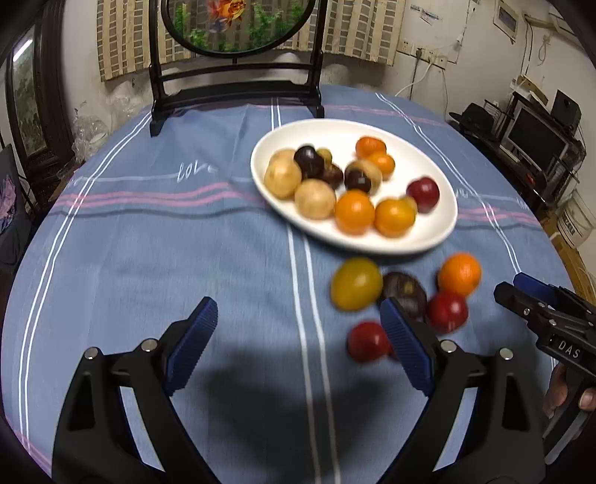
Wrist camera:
what depth is the yellow-green fruit at pixel x=357, y=285 at
In cm, please. Roughly is fine. Leave out the unit. 16
Looking at the yellow-green fruit at pixel x=357, y=285, how wide is it? In cm, please. Roughly is fine. Leave out the unit. 4
What's nearer the camera in this picture, the white oval plate at pixel x=338, y=135 or the dark wrinkled fruit at pixel x=309, y=160? dark wrinkled fruit
